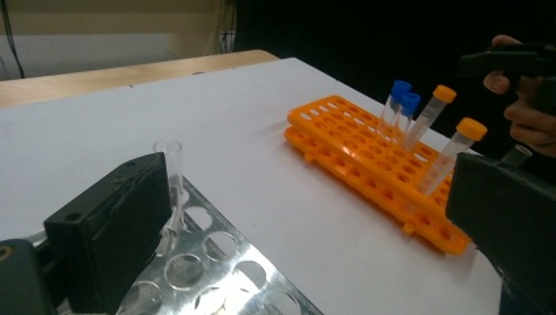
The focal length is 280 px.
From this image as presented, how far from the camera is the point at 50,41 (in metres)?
1.496

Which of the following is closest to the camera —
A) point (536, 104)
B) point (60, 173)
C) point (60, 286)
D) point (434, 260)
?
point (60, 286)

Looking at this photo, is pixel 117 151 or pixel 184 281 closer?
pixel 184 281

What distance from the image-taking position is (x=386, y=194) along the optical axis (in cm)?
31.6

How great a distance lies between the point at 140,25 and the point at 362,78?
1166 mm

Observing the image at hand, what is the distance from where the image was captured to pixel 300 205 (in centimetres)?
30.2

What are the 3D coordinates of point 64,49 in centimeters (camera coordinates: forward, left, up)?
(162.6, 122.3, 62.0)

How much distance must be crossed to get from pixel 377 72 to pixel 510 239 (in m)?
1.214

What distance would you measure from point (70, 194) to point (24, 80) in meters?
0.260

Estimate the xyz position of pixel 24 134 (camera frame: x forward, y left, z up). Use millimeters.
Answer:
(286, 256, 22)

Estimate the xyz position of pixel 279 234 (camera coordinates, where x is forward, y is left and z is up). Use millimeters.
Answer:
(266, -3, -73)

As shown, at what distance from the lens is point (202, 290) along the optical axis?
138mm

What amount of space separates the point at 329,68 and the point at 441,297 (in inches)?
47.34

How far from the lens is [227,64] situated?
593 mm

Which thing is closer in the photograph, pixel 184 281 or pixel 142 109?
pixel 184 281

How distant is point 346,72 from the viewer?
4.168 feet

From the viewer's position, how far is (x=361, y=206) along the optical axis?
1.056 feet

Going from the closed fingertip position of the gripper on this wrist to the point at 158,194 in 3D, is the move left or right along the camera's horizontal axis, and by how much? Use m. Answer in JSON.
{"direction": "left", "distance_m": 0.043}

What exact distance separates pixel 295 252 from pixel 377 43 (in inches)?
43.73

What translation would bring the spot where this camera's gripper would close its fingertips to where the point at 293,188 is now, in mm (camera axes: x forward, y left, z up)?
(207, -8, -29)

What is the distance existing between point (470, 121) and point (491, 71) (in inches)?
5.41

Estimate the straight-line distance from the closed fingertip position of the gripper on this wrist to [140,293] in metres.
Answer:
0.094

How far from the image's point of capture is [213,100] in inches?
16.95

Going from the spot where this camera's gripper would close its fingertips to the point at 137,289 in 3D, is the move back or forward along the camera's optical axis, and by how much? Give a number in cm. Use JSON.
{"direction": "forward", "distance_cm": 1.9}

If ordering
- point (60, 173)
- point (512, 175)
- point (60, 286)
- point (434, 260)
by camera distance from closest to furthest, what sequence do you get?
point (60, 286) → point (512, 175) → point (60, 173) → point (434, 260)

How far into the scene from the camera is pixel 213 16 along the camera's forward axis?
5.667 feet

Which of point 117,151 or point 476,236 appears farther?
point 117,151
